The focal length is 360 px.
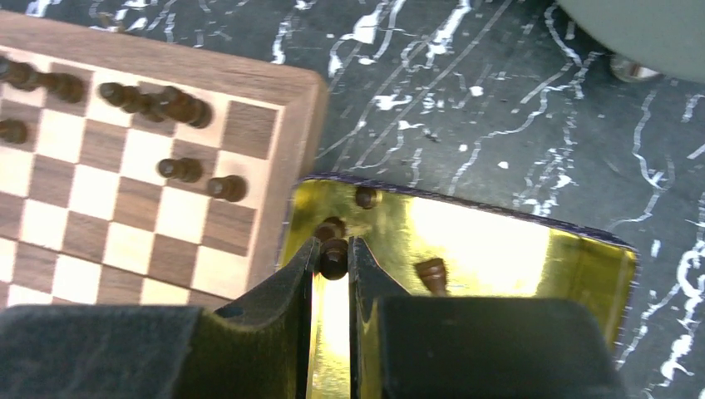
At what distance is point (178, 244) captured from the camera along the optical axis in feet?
0.725

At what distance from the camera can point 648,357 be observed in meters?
0.218

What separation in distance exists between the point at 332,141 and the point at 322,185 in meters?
0.032

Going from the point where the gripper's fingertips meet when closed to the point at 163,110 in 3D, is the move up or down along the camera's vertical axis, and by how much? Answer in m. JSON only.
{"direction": "up", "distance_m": 0.065}

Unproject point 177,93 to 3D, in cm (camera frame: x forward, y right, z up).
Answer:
(18.3, -9.0, 5.6)

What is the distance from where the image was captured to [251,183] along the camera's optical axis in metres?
0.214

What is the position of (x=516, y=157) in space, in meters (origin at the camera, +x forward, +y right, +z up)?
(0.222, 0.101, 0.028)

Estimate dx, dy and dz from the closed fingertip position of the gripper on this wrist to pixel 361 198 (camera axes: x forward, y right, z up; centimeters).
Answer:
(7.0, 1.3, 2.1)

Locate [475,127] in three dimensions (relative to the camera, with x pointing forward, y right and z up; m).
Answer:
(0.224, 0.076, 0.047)

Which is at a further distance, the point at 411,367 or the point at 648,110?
the point at 648,110

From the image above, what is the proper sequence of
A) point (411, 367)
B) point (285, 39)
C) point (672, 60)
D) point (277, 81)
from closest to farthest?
point (411, 367), point (672, 60), point (277, 81), point (285, 39)

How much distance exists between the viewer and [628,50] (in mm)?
171

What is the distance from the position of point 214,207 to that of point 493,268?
0.175m

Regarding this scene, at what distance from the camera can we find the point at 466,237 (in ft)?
0.728

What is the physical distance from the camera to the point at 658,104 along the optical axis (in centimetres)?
21.1

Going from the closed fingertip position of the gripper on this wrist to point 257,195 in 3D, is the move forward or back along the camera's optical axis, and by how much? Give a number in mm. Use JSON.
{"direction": "forward", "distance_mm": 65}

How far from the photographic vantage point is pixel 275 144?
0.212 meters

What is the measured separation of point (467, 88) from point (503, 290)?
0.416ft

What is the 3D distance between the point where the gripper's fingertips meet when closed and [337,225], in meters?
0.075

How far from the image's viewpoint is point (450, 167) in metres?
0.226

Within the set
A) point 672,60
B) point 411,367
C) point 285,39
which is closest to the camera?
point 411,367

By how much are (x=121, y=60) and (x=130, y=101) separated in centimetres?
5.3

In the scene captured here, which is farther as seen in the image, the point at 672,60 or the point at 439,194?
the point at 439,194

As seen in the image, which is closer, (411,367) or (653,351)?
(411,367)

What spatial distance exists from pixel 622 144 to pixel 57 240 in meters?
0.358

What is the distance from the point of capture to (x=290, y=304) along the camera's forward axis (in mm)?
79

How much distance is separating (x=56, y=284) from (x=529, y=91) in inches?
12.77
